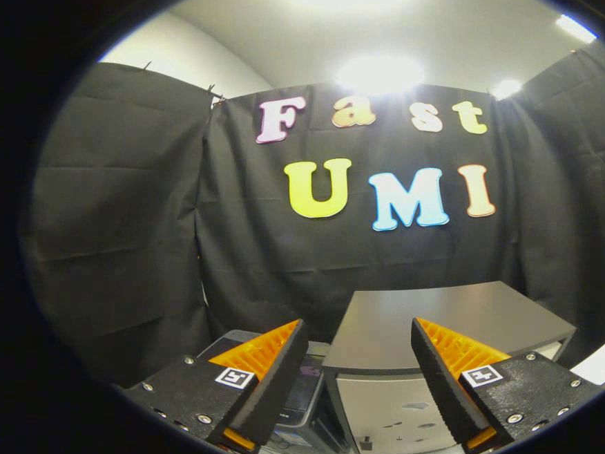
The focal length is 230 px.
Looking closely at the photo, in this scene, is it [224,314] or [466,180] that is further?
[224,314]

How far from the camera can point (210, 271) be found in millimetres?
1013

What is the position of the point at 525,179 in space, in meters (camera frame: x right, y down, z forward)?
(0.995, -0.270, 0.633)

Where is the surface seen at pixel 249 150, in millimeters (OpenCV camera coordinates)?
(-295, -442, 1102)

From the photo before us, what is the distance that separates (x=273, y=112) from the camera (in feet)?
3.674

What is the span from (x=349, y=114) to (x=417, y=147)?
0.415 metres

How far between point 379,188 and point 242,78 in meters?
2.048

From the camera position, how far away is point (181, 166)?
39.44 inches

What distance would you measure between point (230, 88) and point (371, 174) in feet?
5.408

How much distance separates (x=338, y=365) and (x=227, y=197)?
1.000 meters

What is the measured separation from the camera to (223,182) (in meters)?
1.077

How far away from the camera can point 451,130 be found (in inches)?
34.40

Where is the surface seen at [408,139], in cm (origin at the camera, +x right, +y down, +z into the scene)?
(48.9, -50.2, 93.8)

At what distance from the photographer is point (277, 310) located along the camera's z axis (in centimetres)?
103.4

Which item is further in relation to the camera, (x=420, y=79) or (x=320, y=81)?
(x=320, y=81)

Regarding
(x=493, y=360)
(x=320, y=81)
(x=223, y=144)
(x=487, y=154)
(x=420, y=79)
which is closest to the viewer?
(x=493, y=360)

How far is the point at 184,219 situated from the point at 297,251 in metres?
0.586

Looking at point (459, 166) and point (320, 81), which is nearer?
point (459, 166)

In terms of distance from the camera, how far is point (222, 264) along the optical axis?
1031 millimetres

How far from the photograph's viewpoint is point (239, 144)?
110.5 cm

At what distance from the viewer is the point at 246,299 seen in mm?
1034

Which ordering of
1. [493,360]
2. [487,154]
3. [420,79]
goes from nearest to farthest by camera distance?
[493,360]
[487,154]
[420,79]

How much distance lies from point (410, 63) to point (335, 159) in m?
2.112
